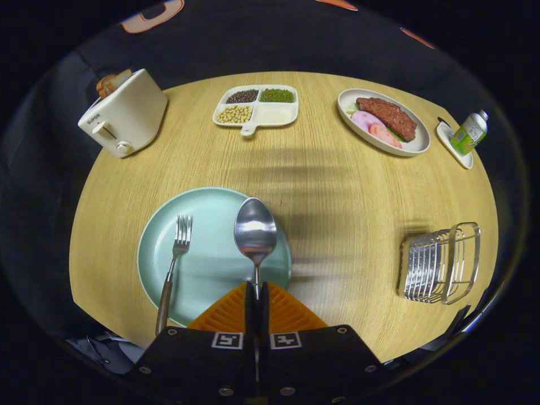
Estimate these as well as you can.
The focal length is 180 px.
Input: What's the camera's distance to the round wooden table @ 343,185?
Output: Maybe 9.9 inches.
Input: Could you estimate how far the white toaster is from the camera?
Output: Approximately 8.5 inches.
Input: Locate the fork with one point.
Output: 174,264
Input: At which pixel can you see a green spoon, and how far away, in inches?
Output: This image doesn't seem to have a green spoon in it.
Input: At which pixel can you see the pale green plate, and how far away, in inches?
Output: 208,270, 8.3 inches
